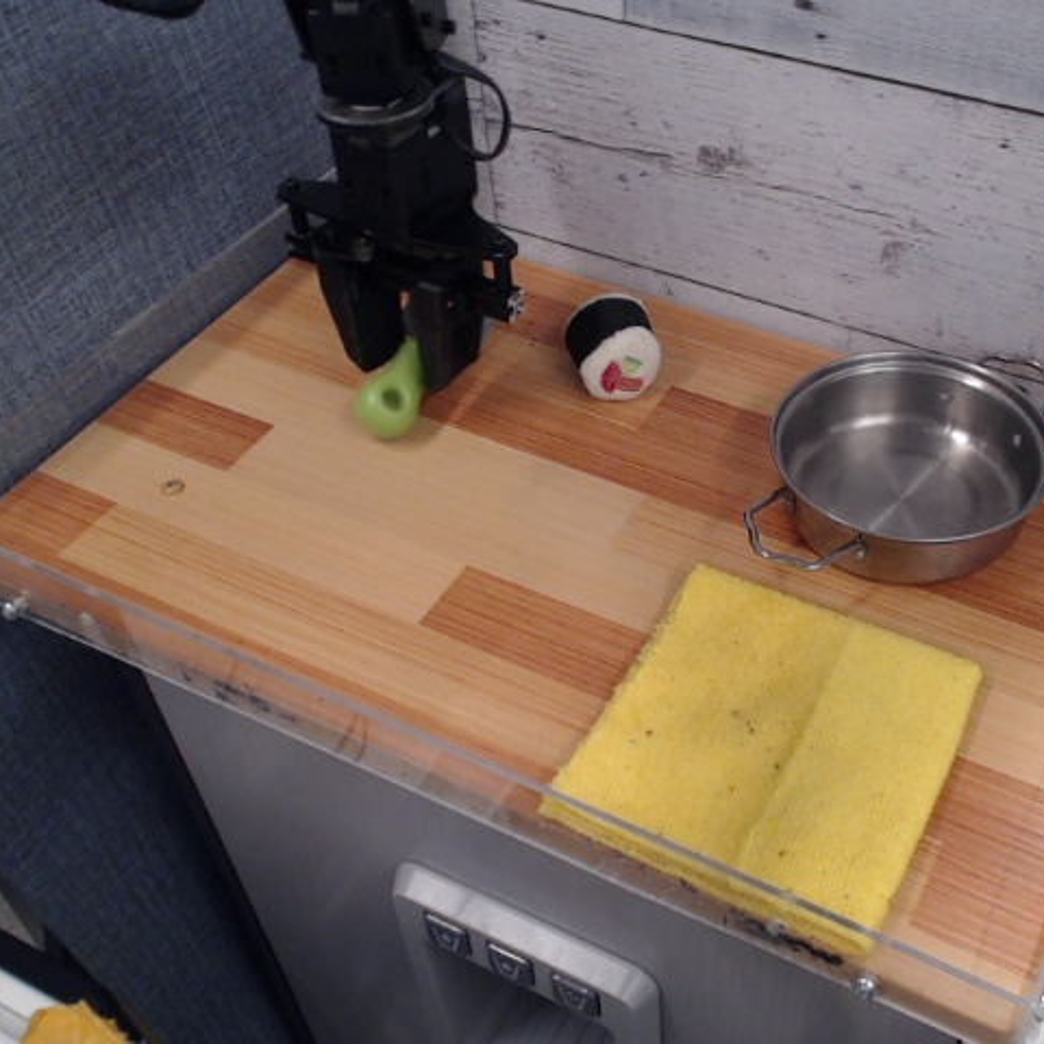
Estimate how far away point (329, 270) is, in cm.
49.4
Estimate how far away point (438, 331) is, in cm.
48.6
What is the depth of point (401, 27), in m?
0.432
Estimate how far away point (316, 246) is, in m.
0.493
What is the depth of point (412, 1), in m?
0.421
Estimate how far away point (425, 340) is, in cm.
49.3
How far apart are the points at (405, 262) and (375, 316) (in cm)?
3.7
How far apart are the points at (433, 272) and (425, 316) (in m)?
0.017
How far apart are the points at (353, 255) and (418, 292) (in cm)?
3.7
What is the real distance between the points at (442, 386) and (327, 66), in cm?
12.3
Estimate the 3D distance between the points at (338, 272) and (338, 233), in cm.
1.5
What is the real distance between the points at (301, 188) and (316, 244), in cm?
2.3
